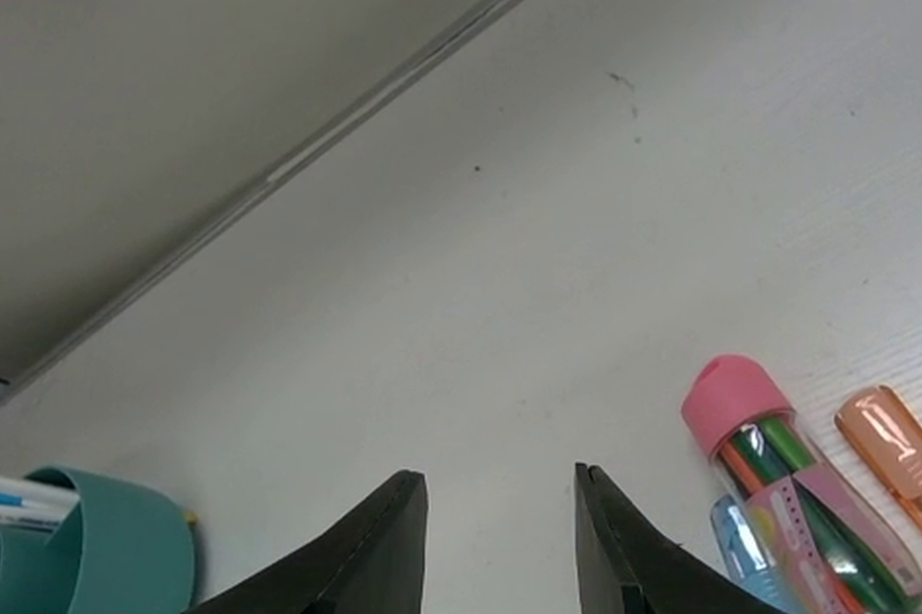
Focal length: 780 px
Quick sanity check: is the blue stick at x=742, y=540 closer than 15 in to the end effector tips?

Yes.

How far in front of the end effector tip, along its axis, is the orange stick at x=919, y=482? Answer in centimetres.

8 cm.

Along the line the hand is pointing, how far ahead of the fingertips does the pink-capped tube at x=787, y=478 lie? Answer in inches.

3 in.

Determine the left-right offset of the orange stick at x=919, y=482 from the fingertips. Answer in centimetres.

16 cm right.

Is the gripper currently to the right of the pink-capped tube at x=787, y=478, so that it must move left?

No.

